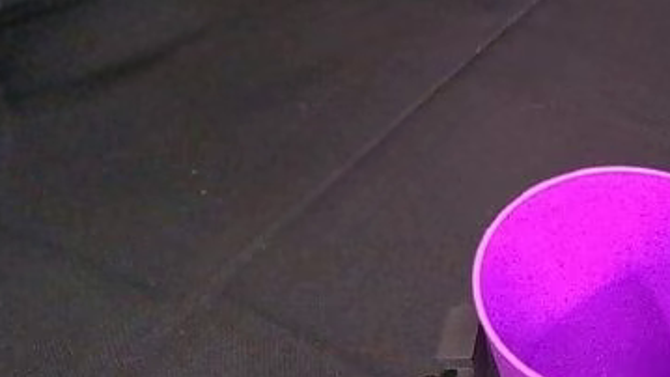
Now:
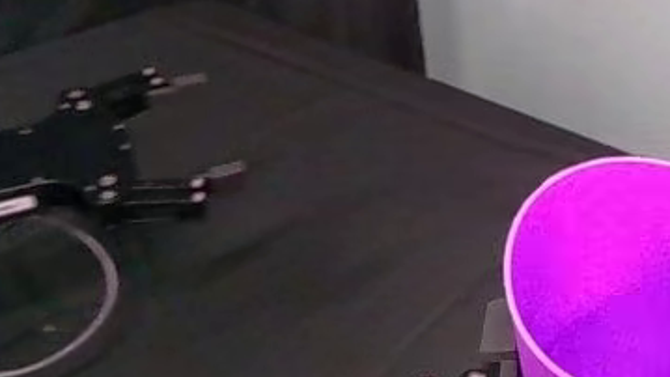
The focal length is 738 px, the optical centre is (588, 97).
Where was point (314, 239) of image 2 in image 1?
[236, 43]
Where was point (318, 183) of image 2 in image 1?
out of view
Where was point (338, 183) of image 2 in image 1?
out of view
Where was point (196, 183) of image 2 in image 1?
out of view
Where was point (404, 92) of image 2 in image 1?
out of view
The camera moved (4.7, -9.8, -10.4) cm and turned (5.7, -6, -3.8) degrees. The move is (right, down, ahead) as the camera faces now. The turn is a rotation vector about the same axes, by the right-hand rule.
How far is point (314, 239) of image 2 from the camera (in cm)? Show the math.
Same point in image 1: (236, 43)
Lens distortion: small
Corrected for the turn = (236, 43) rotated by (-5.7, 6, 3.8) degrees = (329, 98)
Disparity in y = 98 − 239 = -141 px
Pixels from centre = 98 − 97 = 1 px
Depth = (focal length × move down − pixels from centre × move ahead) / disparity = (738 × (-9.8) − 1 × (-10.4)) / (-141) = (-7232.4 − (-10.4)) / (-141) = -7222 / (-141) = 51.2 cm
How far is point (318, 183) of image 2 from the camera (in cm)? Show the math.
Same point in image 1: out of view, so can't triangulate
Estimated depth ≈ 56.0 cm
